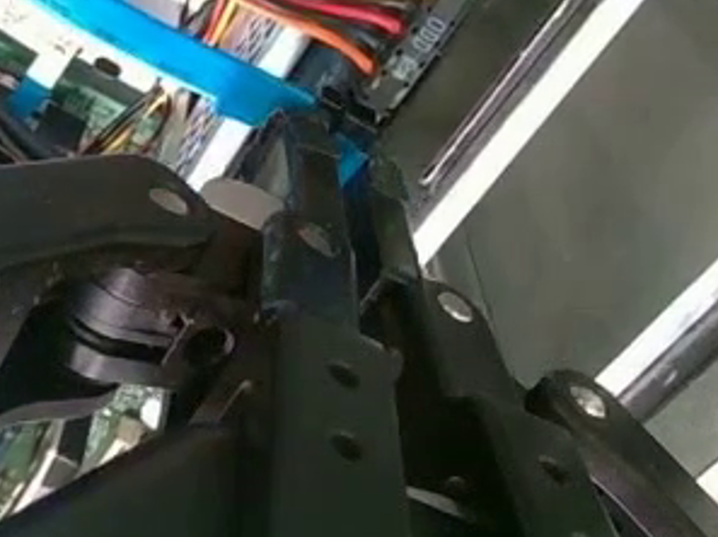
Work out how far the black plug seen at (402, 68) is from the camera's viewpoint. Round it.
about 14 cm

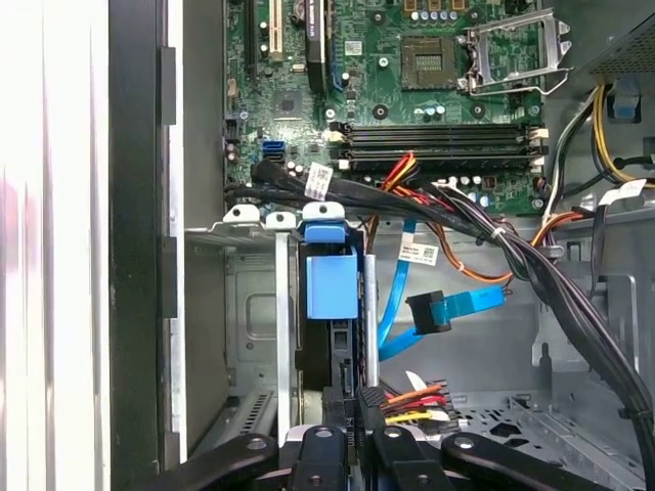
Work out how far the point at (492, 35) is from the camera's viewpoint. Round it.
about 31 cm

